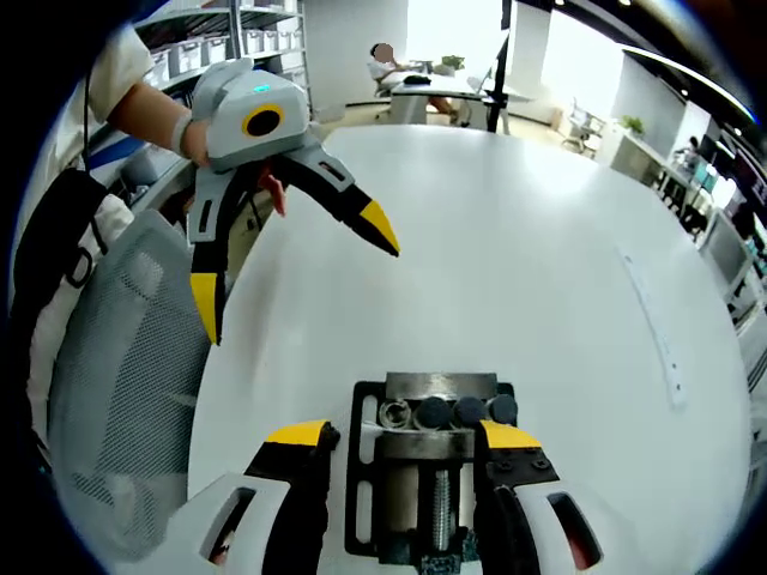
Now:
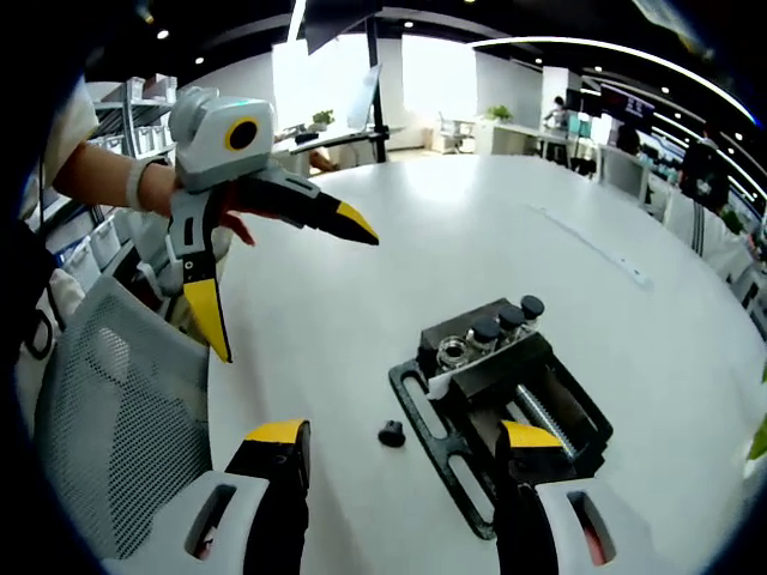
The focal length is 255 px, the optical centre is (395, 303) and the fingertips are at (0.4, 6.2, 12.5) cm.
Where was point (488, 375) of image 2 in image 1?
[413, 450]
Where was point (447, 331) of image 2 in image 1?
[410, 386]
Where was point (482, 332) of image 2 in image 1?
[427, 416]
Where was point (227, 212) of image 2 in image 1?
[267, 177]
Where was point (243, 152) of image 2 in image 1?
[265, 138]
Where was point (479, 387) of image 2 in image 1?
[401, 455]
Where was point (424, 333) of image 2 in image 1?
[391, 375]
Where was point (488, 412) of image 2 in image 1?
[402, 473]
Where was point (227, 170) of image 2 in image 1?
[248, 154]
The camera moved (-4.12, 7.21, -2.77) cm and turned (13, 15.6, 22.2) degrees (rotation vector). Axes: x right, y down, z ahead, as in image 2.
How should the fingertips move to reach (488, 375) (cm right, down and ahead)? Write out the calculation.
Match in image 1: (413, 450)
Lens distortion: too large to triangulate
Estimated depth: about 14.9 cm
Right of the camera: about 5.8 cm
Down from the camera: about 4.6 cm
Offset = (right, down, depth) - fingertips = (5.8, 4.6, 14.9) - (0.4, 6.2, 12.5) = (5.4, -1.6, 2.4) cm
If I closed now, would that point be between the fingertips? no
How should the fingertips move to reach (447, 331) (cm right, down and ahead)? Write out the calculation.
Match in image 1: (410, 386)
Lens distortion: small
Without the rotation = (410, 386) rotated by (-13, -15.6, -22.2) degrees = (385, 456)
Parallax in y = 456 - 331 = 125 px
Pixels from centre = 456 - 303 = 153 px
Depth = (focal length * move down - pixels from centre * move ahead) / parallax = (255 * 7.21 - 153 * (-2.77)) / 125 = (1838.55 - (-423.81)) / 125 = 2262.36 / 125 = 18.1 cm
Right of the camera = (x - centre x) * depth / focal length = (447 - 395) * 18.1 / 255 = 3.7 cm
Down from the camera = (y - centre y) * depth / focal length = (331 - 303) * 18.1 / 255 = 2.0 cm
Offset = (right, down, depth) - fingertips = (3.7, 2.0, 18.1) - (0.4, 6.2, 12.5) = (3.3, -4.2, 5.6) cm
If I closed now, would that point be between the fingertips? no
